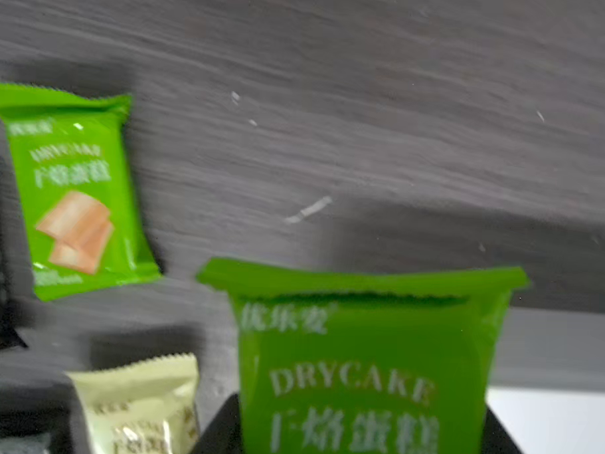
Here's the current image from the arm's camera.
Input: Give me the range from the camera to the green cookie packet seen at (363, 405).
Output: From where the picture was taken, the green cookie packet seen at (363, 405) is about 7.3 centimetres away.
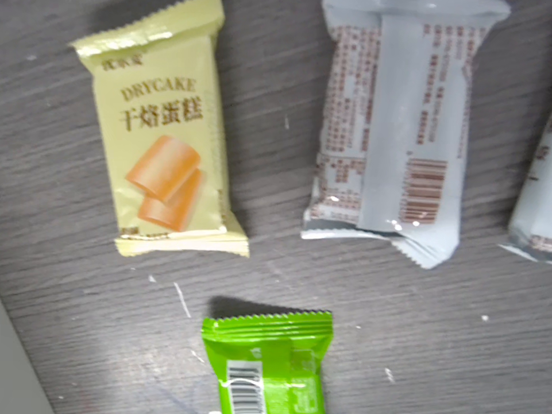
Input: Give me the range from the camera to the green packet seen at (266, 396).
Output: From where the picture was taken, the green packet seen at (266, 396) is about 15.7 centimetres away.
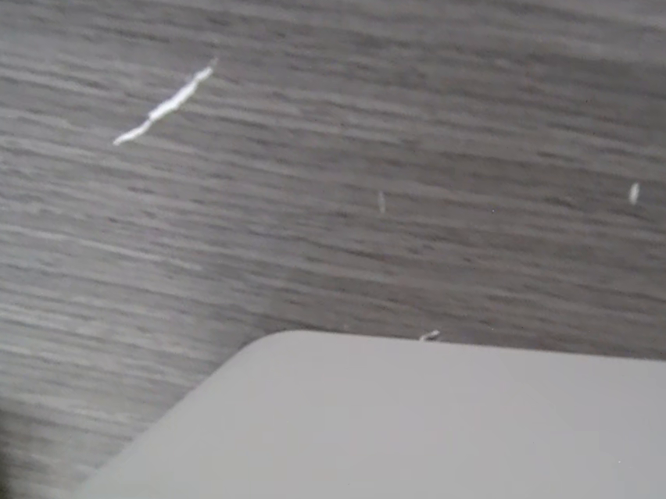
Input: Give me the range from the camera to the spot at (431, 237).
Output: From where the picture was taken, the spot at (431, 237) is about 9.1 centimetres away.
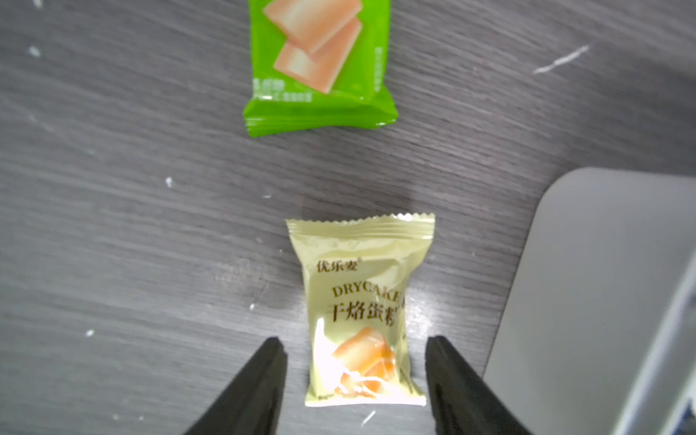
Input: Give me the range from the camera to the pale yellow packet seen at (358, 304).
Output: From where the picture was taken, the pale yellow packet seen at (358, 304) is about 10.0 centimetres away.
